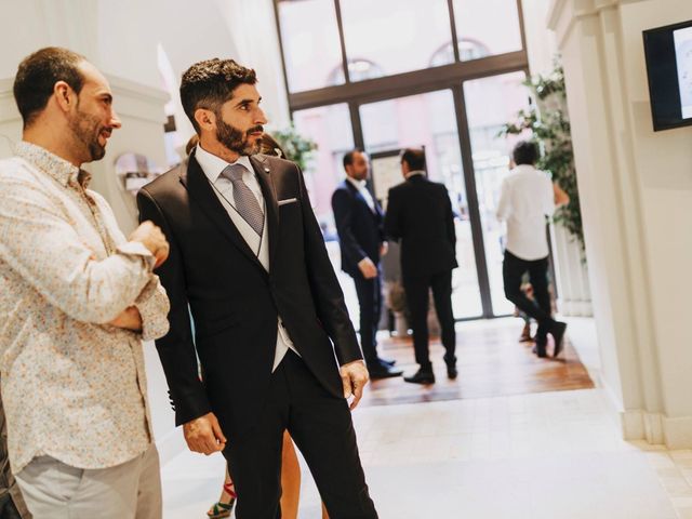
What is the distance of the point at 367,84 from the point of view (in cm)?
798

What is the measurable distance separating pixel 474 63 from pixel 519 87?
52 cm

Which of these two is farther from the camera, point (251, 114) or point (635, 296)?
point (635, 296)

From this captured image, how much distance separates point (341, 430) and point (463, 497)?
156cm

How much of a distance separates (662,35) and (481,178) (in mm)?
4617

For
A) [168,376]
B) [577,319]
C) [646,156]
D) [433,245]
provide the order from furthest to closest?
[577,319] → [433,245] → [646,156] → [168,376]

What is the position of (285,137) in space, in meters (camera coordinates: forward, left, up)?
(7.25, 0.58, 1.17)

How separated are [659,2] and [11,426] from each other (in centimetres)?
312

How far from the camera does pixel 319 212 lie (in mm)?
8328

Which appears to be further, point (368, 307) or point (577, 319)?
point (577, 319)

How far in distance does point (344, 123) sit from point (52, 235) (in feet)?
22.5

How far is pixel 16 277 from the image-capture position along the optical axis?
4.91ft

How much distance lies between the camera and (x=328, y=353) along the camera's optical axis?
1.99m

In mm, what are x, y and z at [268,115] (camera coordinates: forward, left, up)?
(7801, 800, 1493)

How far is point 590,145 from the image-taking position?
3.60 meters

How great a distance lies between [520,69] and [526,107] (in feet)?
1.28

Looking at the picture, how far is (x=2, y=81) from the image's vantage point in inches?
153

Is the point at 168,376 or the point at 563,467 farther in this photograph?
the point at 563,467

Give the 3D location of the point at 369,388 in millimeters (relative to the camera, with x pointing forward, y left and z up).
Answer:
(5609, -173, -961)

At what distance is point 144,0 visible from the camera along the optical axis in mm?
5184

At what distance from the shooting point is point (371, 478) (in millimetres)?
3668

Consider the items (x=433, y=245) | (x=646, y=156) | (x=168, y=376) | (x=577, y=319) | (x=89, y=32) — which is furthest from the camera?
(x=577, y=319)

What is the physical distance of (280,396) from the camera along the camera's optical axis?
189cm
